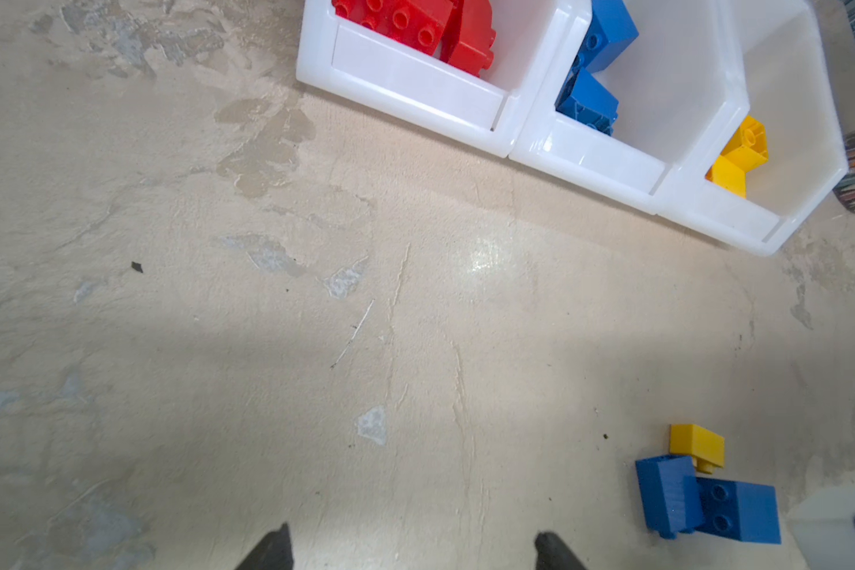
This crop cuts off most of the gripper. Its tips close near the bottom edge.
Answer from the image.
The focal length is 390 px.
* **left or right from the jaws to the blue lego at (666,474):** right
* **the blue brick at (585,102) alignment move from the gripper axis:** right by 12.4 centimeters / up by 10.2 centimeters
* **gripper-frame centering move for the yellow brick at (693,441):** right by 18.3 centimeters / down by 8.2 centimeters
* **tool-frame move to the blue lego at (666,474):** right by 15.6 centimeters / down by 8.9 centimeters / forward by 11.2 centimeters
